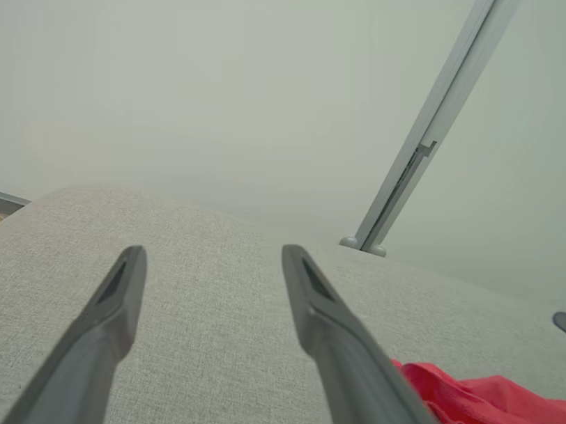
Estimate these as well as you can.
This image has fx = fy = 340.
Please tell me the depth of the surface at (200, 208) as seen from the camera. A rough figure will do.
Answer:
484 millimeters
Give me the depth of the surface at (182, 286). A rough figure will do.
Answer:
314 millimeters
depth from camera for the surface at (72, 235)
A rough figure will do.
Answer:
335 millimeters
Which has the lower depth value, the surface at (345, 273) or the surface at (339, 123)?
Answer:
the surface at (345, 273)
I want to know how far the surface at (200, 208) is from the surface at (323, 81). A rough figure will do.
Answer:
404 millimeters
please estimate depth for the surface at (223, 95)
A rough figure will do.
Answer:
727 millimeters
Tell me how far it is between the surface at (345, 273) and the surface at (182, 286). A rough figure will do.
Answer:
212 millimeters
